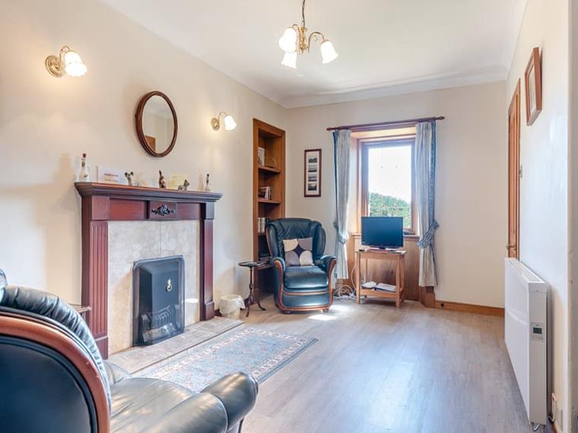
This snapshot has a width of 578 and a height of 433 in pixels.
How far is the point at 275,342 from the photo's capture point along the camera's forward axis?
316 centimetres

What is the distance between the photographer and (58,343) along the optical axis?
758 mm

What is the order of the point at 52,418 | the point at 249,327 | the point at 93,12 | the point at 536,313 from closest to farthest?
the point at 52,418
the point at 536,313
the point at 93,12
the point at 249,327

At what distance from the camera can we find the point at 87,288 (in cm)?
275

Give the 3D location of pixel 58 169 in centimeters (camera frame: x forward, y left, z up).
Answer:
(266, 167, 34)

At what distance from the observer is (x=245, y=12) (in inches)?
117

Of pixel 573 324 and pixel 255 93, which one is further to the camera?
pixel 255 93

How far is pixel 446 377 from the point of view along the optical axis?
93.1 inches

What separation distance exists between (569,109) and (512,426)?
172 cm

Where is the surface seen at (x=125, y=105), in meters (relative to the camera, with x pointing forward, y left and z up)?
(3.11, 1.41, 0.97)

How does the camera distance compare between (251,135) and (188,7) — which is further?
(251,135)

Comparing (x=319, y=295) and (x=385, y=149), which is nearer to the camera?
(x=319, y=295)

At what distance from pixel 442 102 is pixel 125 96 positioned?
12.0 feet

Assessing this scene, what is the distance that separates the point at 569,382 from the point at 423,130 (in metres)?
3.50

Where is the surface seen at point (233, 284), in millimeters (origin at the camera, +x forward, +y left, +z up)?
(4356, 679, -875)

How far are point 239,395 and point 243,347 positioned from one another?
1.95 metres

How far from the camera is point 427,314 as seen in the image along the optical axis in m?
3.91

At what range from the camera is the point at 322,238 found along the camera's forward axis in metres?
4.79

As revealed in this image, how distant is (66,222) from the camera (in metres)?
2.70

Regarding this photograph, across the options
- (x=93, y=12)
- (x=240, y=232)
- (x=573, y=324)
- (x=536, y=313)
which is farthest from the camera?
(x=240, y=232)

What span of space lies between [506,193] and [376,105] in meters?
2.12

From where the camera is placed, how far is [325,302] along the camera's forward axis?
4143 mm

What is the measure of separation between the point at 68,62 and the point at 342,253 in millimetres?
3679
